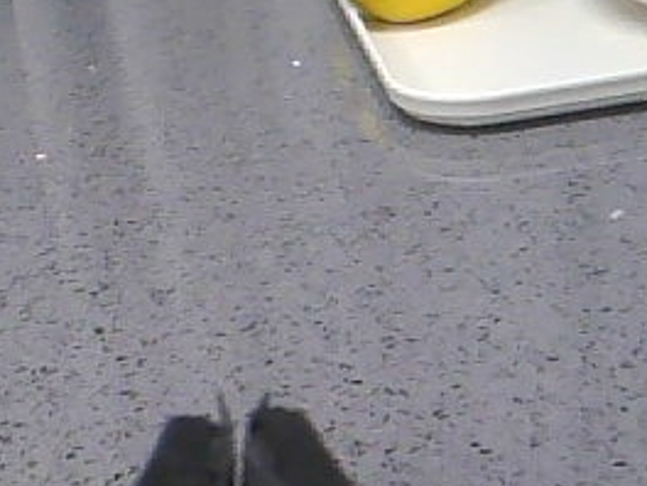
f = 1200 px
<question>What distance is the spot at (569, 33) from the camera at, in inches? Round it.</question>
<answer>It's roughly 19 inches from the lens.</answer>
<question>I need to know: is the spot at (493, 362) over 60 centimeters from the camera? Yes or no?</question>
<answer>no</answer>
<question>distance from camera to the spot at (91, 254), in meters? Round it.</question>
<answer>Estimated at 0.36 meters.</answer>
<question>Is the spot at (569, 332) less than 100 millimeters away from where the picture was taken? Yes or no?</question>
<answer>no</answer>
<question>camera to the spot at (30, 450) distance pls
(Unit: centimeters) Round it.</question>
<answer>27 centimeters.</answer>
